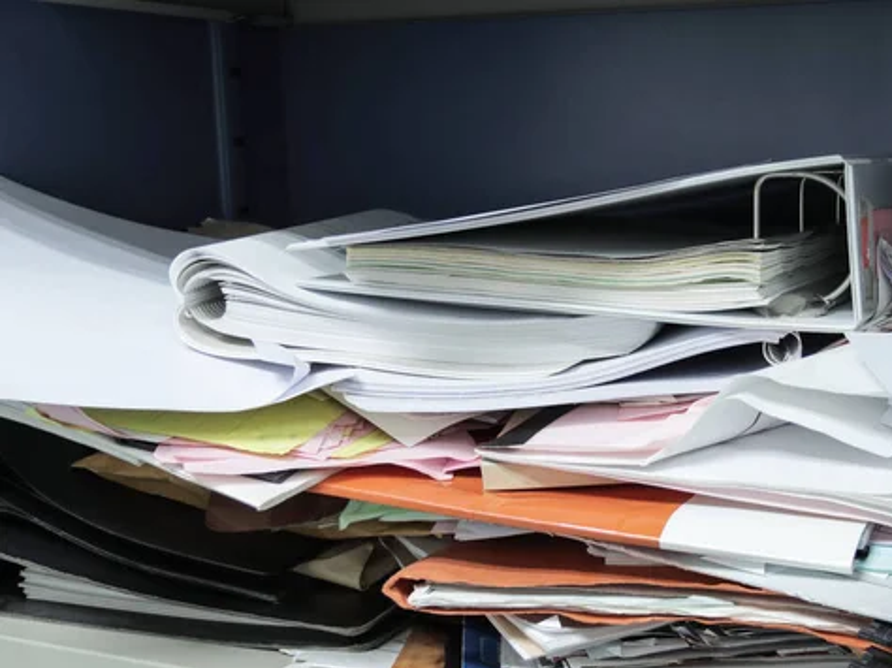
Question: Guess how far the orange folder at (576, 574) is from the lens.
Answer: About 0.848 m from the camera.

